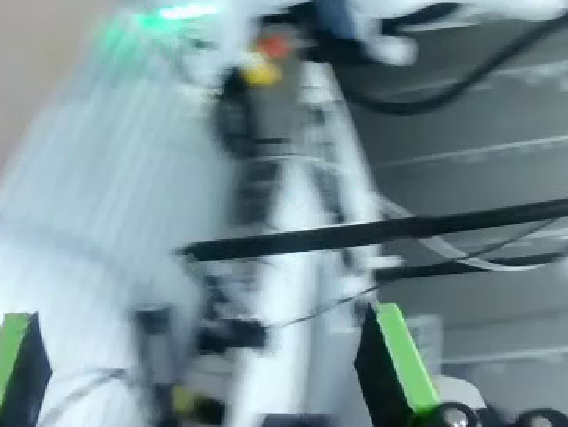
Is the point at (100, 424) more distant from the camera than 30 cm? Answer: yes
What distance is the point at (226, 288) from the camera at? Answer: 91.5 cm
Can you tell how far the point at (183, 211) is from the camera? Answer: 85.4 cm
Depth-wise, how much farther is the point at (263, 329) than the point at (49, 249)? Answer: 24.0 cm
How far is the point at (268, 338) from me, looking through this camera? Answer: 84.0 cm
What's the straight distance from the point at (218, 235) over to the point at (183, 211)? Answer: 11.5 cm
